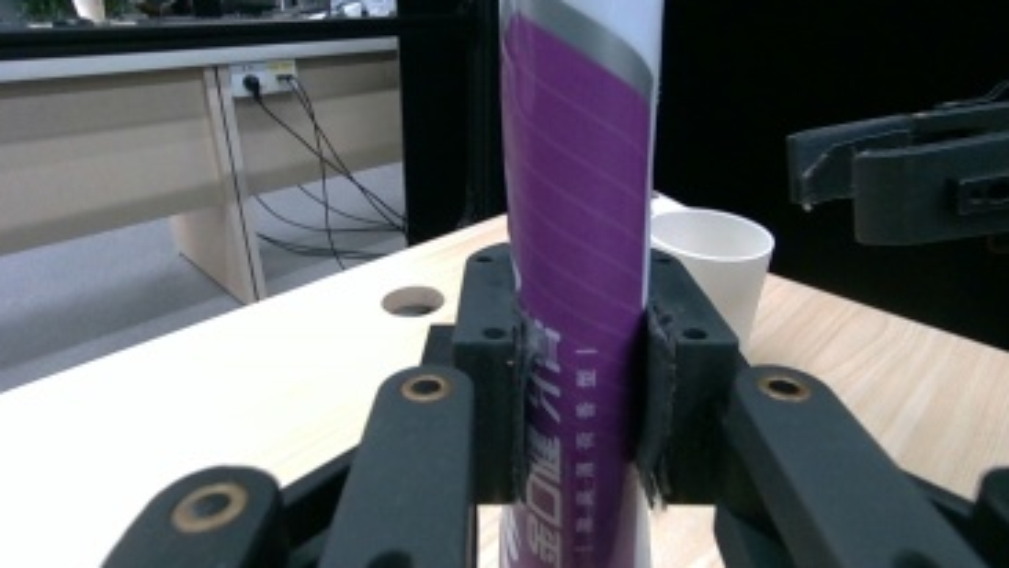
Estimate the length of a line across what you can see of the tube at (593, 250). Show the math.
Real size ≈ 1.8 cm
Endpoints: (514, 250), (646, 250)
Size in pixels = 646 - 514 = 132 px
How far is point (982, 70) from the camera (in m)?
0.761
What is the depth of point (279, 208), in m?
2.225
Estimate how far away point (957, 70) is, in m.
0.779
